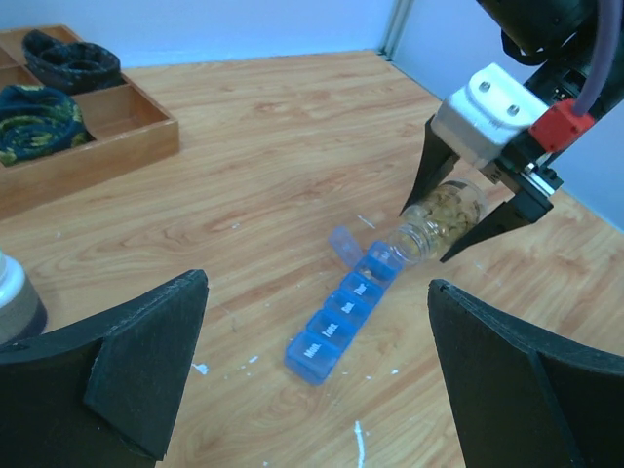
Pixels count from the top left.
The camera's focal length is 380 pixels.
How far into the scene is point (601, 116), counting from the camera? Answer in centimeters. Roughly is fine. ~25 cm
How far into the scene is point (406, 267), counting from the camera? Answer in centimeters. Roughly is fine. ~43 cm
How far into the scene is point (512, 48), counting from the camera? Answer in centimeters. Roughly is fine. ~28 cm
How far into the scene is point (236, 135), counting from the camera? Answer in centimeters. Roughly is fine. ~52 cm
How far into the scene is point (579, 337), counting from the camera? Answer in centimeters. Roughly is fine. ~41 cm
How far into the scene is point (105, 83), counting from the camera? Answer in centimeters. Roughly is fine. ~44 cm
